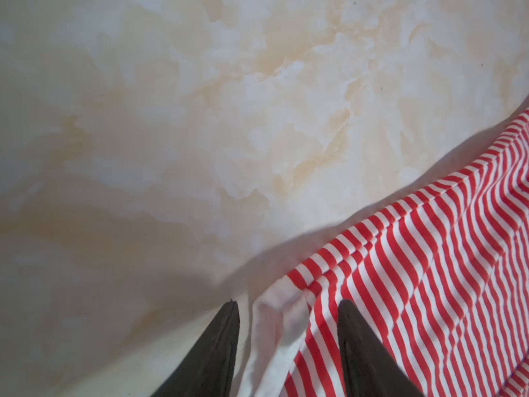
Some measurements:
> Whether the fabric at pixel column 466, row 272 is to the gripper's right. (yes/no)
Yes
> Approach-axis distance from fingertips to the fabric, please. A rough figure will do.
Approx. 5 centimetres.
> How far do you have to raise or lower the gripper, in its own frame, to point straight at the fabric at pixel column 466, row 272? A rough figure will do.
3 centimetres down.
